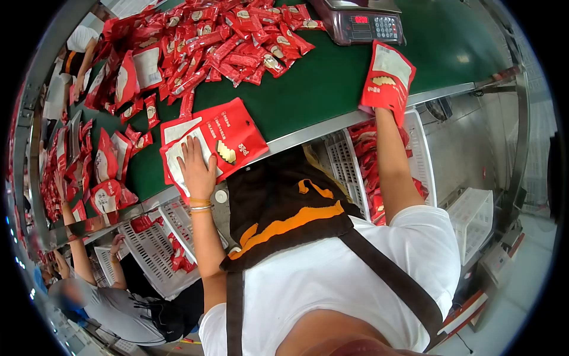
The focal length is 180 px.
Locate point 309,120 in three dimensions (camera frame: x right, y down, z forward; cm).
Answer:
(7.3, -16.1, 49.3)

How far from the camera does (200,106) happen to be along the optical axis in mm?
499

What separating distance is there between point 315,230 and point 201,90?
526mm

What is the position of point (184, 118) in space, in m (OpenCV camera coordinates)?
(-0.300, -0.180, 0.471)

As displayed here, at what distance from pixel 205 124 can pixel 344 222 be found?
0.42 m

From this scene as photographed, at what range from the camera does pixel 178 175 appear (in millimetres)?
461

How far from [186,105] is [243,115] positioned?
8.04 inches

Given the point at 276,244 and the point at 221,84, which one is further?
the point at 221,84

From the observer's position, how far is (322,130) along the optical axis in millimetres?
507

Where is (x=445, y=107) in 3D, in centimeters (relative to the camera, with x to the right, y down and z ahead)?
(87.6, -38.2, 62.7)

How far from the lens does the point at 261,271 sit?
0.786ft

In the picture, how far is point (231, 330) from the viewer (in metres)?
0.18

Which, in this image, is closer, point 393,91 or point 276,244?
point 276,244

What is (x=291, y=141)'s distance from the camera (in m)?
0.50

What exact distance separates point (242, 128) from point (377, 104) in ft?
1.23

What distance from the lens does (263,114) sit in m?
0.49

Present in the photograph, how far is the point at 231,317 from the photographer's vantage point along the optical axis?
19.3cm

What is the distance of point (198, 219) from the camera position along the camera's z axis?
0.40 metres

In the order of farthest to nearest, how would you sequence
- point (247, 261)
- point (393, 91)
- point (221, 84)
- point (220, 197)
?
point (220, 197), point (221, 84), point (393, 91), point (247, 261)

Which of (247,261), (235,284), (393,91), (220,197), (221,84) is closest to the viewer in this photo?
(235,284)

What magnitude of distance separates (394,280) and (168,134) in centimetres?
65.4

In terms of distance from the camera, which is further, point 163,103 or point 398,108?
point 163,103

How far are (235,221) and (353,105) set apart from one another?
0.52 m
